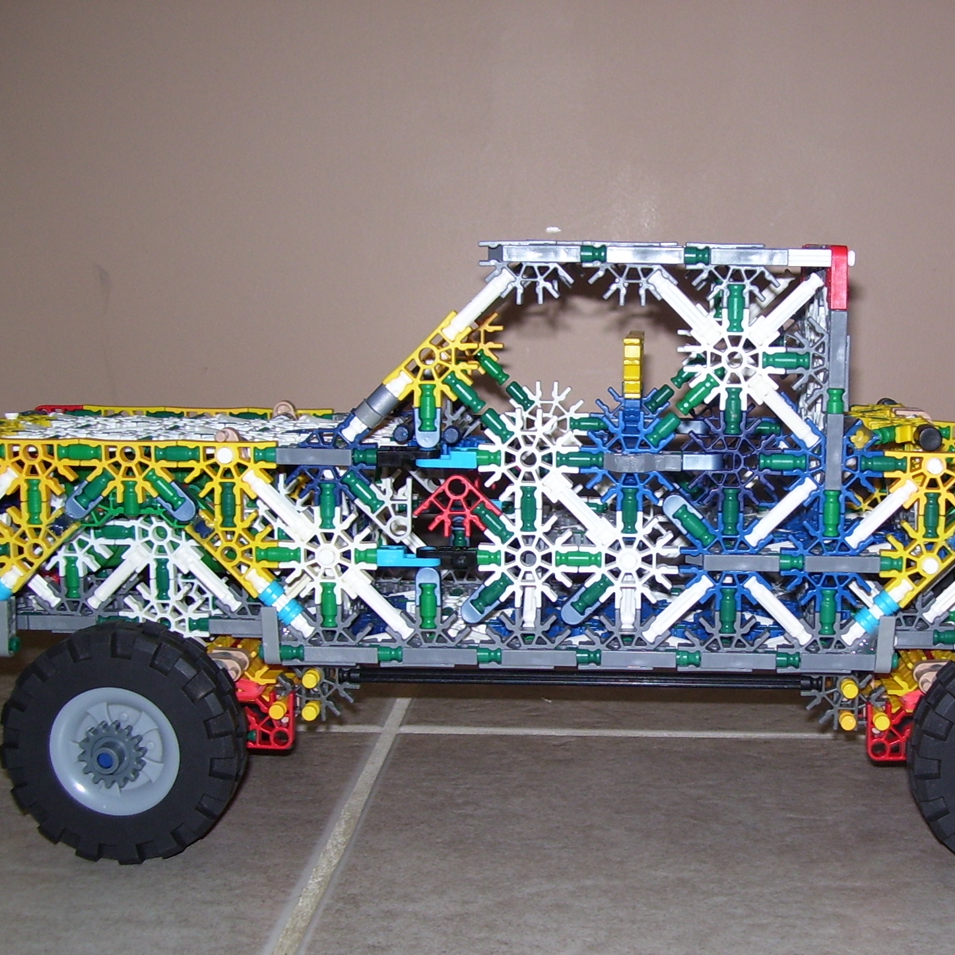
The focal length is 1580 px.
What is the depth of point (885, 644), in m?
0.60
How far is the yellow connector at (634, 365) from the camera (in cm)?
62.0
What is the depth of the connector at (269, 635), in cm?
59.1
